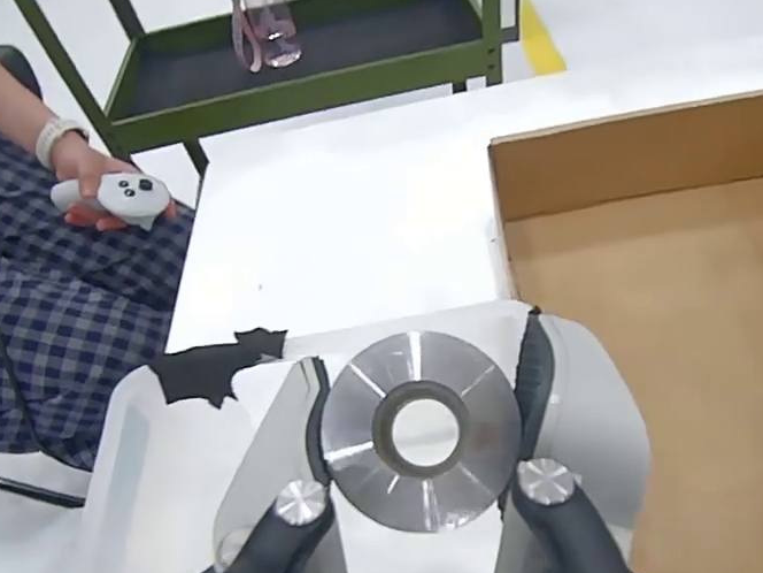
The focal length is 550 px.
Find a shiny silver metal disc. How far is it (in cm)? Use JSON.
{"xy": [422, 495], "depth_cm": 10.1}
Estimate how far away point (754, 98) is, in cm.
33.7
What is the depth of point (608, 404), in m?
0.10
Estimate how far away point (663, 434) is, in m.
0.29
